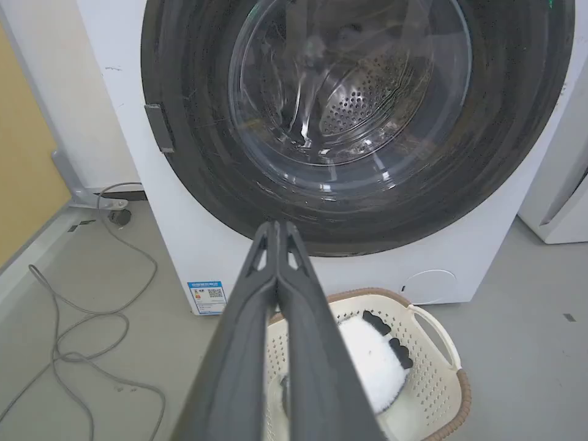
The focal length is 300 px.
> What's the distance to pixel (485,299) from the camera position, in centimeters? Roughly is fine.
70 cm
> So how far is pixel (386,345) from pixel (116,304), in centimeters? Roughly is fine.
65 cm
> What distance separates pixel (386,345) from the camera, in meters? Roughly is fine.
0.49 m
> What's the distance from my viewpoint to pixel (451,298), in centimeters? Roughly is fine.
65 cm
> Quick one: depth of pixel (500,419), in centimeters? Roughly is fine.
51 cm
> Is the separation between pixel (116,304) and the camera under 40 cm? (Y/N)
N
